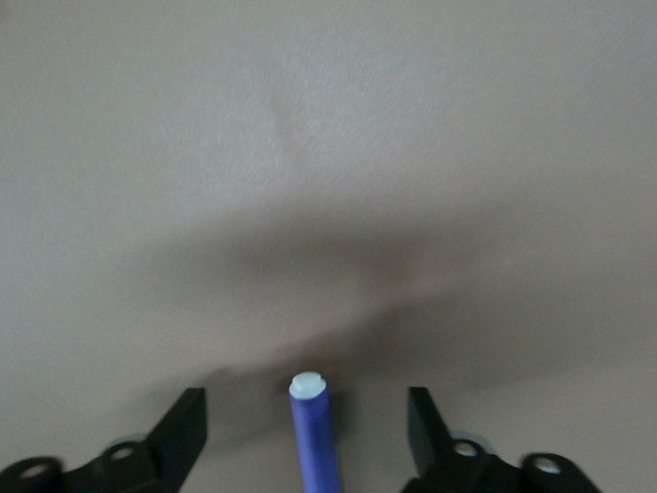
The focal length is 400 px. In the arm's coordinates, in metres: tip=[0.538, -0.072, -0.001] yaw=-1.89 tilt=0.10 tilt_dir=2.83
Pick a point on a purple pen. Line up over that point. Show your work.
Purple pen: pixel (313, 430)
Spot straight below the gripper: (306, 401)
Offset right in the image ≈ 0.002 m
Offset up in the image ≈ -0.003 m
Image right, in the arm's axes = (cos(yaw), sin(yaw)) = (cos(-1.89), sin(-1.89)) = (-0.314, -0.949)
Image up, in the arm's axes = (-sin(yaw), cos(yaw)) = (0.949, -0.314)
Move = offset right × image right + offset up × image up = 0.002 × (-0.314, -0.949) + (-0.003) × (0.949, -0.314) = (-0.003, -0.001) m
New position = tip + move = (0.538, -0.072) + (-0.003, -0.001) = (0.535, -0.073) m
Distance to move = √((-0.003)² + (-0.001)²) = 0.003 m
Already lined up (within 0.02 m)? 0.003 < 0.02, so yes
